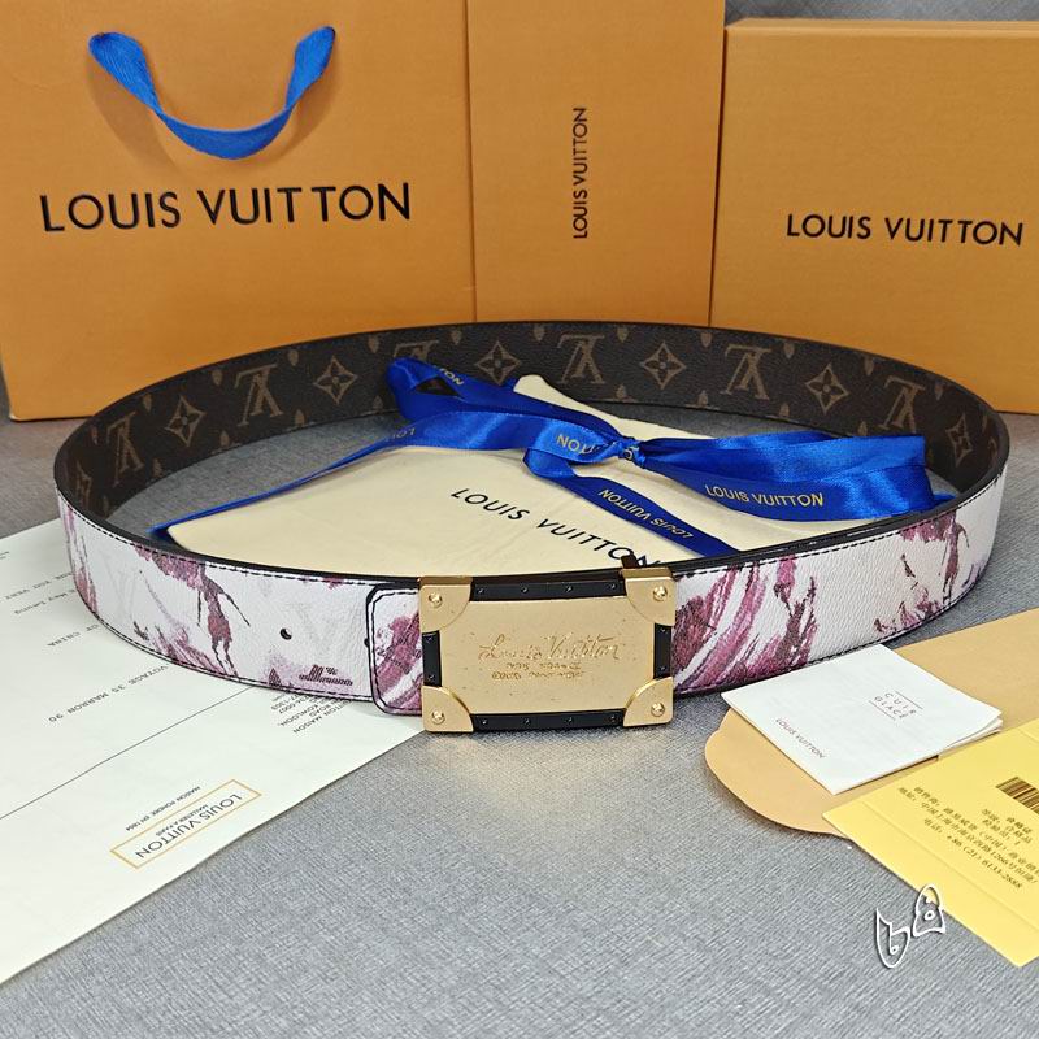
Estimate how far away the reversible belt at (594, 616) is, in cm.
49.0
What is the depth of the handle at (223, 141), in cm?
55.8
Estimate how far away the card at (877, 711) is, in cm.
37.2
